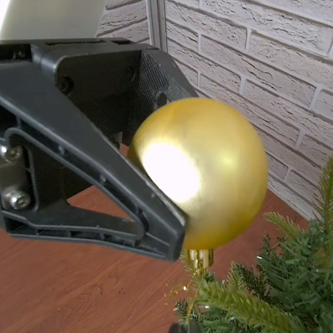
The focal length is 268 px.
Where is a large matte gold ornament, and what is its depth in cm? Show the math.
Location: (206, 171)
Edges: (169, 103), (240, 233)
Size in pixels = sqrt((240 - 169)**2 + (233 - 103)**2) = 148 px
Real size ~ 5.4 cm
Depth = focal length * real size / size in pixels = 268 * 5.4 / 148 = 9.8 cm
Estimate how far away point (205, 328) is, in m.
0.195
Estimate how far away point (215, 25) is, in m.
0.607
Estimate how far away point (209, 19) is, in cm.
61.3
